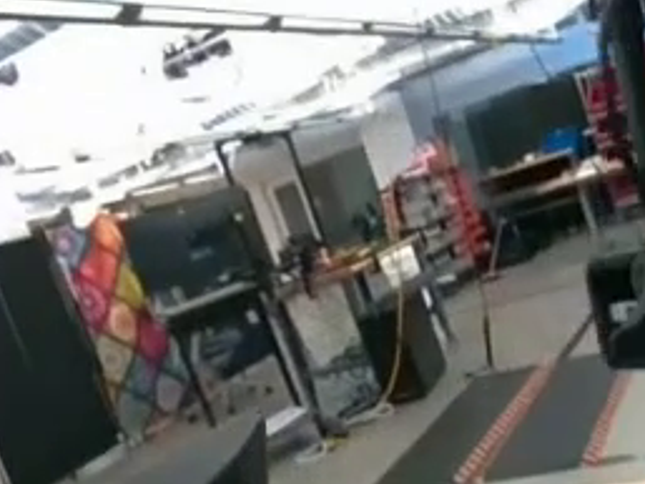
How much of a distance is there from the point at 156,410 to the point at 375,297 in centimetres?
180.2

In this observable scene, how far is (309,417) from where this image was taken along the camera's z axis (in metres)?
4.45

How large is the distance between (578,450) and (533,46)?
10.899 feet

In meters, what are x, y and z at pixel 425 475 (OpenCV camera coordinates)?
(0.427, 0.966, 3.278)

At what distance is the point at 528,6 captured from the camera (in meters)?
5.40

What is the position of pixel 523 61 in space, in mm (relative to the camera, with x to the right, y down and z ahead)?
(1363, -1215, 5487)

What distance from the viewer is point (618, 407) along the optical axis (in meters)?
3.17

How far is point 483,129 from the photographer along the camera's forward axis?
5.48 meters

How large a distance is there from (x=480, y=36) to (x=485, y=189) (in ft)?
3.34

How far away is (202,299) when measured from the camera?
14.215 feet

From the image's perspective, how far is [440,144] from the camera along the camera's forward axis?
17.900 feet

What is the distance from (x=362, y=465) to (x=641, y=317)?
11.532 ft

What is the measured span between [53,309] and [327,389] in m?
1.83

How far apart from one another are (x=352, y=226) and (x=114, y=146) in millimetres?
1584

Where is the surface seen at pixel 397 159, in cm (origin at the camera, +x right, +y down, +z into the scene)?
(51.0, -54.1, 543.3)

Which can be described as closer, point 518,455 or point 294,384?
point 518,455

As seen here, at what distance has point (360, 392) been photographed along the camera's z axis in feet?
15.32

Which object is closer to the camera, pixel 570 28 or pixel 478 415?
pixel 478 415

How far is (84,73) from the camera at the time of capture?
5283 mm

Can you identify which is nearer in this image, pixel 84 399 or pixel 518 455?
pixel 518 455

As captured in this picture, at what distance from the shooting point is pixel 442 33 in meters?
5.48
